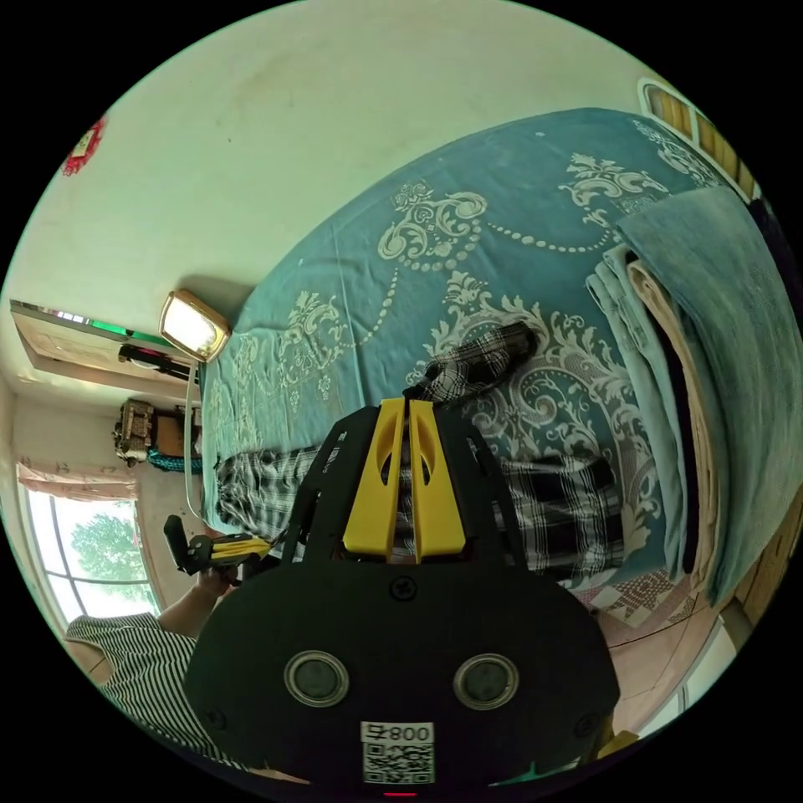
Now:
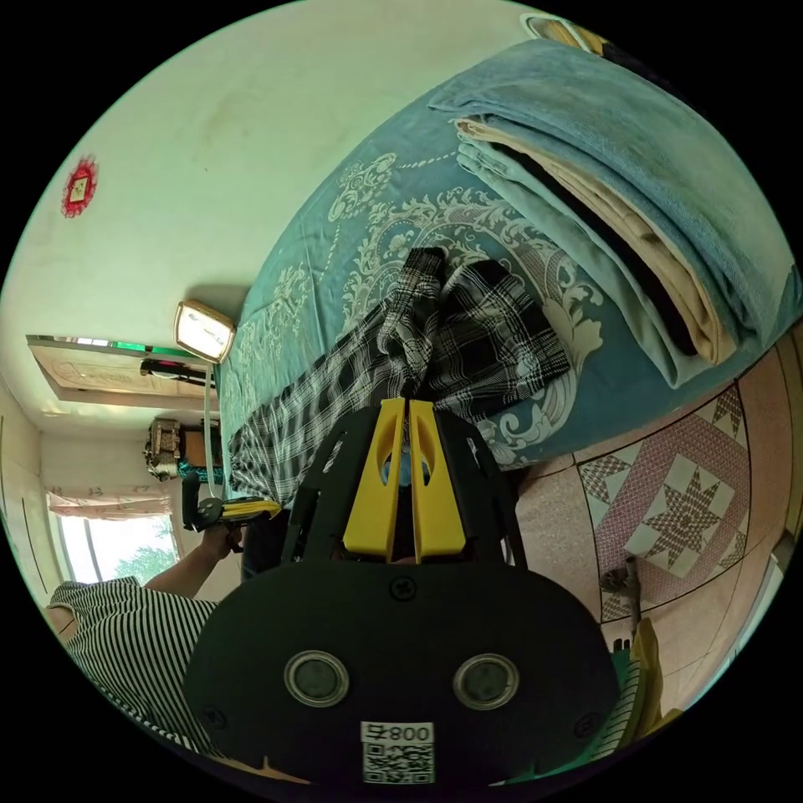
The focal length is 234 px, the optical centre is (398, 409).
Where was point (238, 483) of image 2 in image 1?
[229, 516]
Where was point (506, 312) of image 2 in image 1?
[596, 515]
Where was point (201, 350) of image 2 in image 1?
[186, 345]
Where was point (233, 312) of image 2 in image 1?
[229, 312]
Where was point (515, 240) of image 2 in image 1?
[622, 430]
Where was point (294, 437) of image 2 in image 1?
hidden
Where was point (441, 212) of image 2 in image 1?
[556, 347]
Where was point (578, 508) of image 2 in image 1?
hidden
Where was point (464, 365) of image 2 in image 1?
[547, 544]
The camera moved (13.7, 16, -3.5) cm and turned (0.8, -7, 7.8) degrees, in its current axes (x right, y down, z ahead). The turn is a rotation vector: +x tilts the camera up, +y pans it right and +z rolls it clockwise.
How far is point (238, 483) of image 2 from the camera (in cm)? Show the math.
Same point in image 1: (229, 516)
Lens distortion: too large to triangulate
Estimated depth ≈ 67.6 cm
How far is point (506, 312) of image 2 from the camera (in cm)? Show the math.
Same point in image 1: (596, 515)
Lens distortion: too large to triangulate
Estimated depth ≈ 17.8 cm
